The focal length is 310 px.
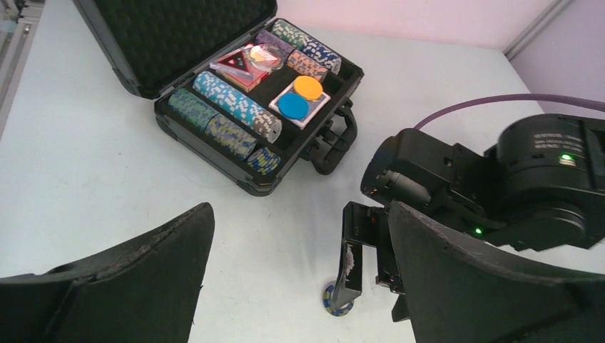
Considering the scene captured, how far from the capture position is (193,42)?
478mm

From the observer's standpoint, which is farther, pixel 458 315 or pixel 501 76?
pixel 501 76

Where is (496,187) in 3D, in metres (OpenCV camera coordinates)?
(0.137, 0.011, 0.216)

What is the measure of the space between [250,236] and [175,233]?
33.6 cm

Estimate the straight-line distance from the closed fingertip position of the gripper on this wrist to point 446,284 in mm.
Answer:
75

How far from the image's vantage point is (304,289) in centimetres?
41.4

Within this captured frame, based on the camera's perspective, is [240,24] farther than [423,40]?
No

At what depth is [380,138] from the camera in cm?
58.8

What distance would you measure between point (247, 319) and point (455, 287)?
35.0cm

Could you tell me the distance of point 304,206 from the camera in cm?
47.7

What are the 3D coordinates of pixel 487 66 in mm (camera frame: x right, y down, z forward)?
(496, -286, 822)

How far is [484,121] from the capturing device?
0.698 metres

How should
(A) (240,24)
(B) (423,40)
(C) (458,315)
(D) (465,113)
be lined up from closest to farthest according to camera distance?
(C) (458,315) → (A) (240,24) → (D) (465,113) → (B) (423,40)

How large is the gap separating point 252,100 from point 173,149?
14.4cm

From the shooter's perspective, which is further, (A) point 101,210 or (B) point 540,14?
(B) point 540,14

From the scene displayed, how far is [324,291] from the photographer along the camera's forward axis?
41.9 cm

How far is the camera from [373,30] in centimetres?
75.7

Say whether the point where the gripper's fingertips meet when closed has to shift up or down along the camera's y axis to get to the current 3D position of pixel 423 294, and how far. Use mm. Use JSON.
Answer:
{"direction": "down", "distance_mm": 25}

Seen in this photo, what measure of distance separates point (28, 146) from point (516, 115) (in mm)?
961

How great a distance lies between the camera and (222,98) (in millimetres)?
457

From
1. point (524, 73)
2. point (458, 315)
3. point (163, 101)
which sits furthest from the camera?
point (524, 73)

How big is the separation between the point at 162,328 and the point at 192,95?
40.1cm

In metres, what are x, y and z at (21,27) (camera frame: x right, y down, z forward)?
(-0.492, -0.253, 0.532)

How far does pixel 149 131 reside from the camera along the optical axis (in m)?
0.472

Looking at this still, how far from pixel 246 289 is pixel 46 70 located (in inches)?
18.26

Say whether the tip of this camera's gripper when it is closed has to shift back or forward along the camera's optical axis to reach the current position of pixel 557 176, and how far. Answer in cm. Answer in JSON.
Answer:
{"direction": "forward", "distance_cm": 3.4}

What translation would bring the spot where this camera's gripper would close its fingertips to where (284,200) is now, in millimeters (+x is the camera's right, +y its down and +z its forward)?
(-29, 25, 323)
